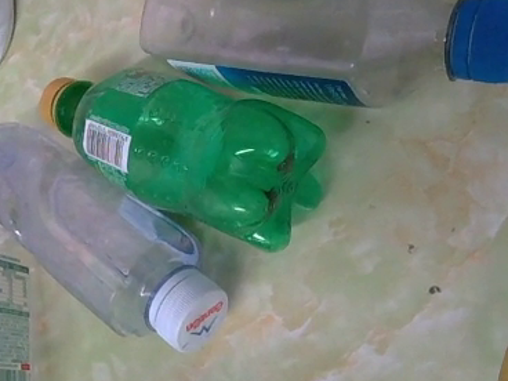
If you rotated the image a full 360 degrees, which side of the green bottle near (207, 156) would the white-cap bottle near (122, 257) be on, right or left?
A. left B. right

A

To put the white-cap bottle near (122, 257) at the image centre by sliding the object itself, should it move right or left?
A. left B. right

B

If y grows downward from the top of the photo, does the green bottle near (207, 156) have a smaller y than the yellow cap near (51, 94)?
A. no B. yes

A

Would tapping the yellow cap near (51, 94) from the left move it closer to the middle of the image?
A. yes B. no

A

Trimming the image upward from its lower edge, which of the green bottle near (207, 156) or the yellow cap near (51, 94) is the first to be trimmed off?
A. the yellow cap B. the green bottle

B

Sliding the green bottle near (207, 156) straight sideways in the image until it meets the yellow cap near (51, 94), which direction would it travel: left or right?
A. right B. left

B

